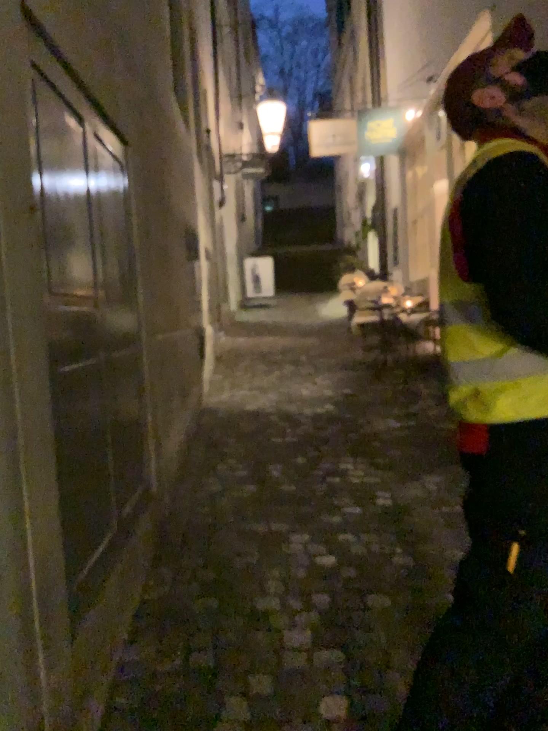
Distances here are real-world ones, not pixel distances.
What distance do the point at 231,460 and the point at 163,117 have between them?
2160 mm

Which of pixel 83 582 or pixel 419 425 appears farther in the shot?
pixel 419 425

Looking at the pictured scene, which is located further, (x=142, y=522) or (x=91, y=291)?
(x=142, y=522)

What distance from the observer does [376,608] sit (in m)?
2.19

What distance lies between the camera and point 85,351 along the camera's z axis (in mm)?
1905

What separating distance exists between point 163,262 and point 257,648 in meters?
2.20

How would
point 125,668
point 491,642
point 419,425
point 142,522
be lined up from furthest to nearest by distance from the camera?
point 419,425 → point 142,522 → point 125,668 → point 491,642

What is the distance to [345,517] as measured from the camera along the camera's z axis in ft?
9.77

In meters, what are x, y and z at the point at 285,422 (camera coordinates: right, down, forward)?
(0.09, 0.48, 4.55)

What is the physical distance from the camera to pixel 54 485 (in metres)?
1.45

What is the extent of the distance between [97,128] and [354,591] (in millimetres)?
1957

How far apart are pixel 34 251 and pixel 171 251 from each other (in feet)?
8.04

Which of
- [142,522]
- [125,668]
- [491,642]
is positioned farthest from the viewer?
[142,522]

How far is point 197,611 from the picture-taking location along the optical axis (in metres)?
2.18

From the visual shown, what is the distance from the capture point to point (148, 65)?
3461mm

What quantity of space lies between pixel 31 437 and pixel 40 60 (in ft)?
3.25

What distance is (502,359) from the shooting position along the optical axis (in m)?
1.23

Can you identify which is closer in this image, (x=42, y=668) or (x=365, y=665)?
(x=42, y=668)

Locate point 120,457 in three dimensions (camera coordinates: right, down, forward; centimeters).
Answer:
(-56, 36, 225)

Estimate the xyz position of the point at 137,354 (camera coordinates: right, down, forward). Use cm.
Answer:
(-59, -1, 266)

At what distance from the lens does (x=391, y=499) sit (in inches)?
125

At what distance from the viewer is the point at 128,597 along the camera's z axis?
1952 mm

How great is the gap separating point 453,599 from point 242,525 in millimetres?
1690
